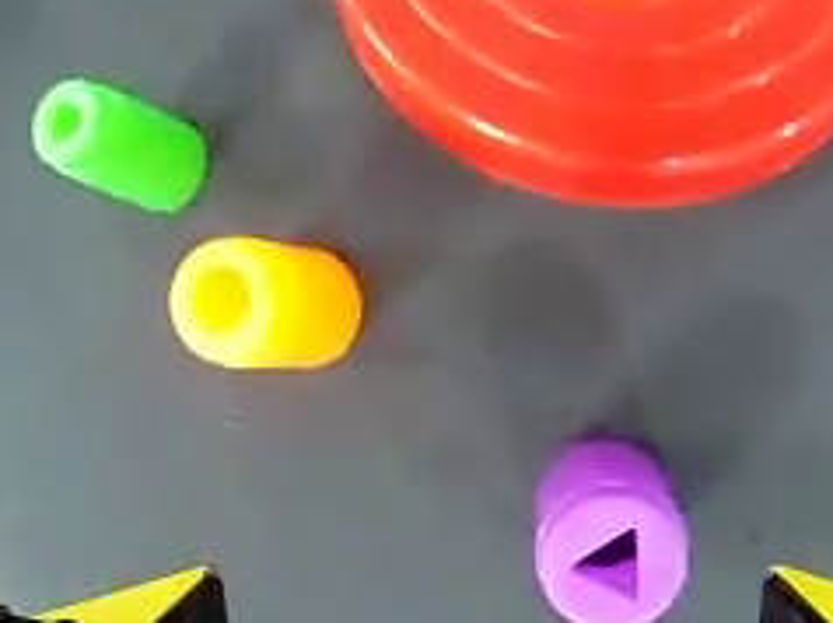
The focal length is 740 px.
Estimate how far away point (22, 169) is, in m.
0.21
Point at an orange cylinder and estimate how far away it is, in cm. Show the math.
Pixel: (253, 302)
Opposite edges: (266, 243), (266, 365)
Size in the image = 365 - 243 = 122 px
Real size ≈ 2.6 cm
Distance from the camera = focal length · real size / size in the image = 740 · 2.6 / 122 = 15.8 cm
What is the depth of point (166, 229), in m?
0.21
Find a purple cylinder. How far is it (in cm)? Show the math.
Pixel: (610, 523)
Opposite edges: (537, 535), (687, 535)
Size in the image = 687 - 537 = 150 px
Real size ≈ 2.9 cm
Distance from the camera = focal length · real size / size in the image = 740 · 2.9 / 150 = 14.3 cm
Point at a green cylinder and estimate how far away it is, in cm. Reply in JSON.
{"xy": [96, 134], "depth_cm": 15.5}
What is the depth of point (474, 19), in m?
0.18
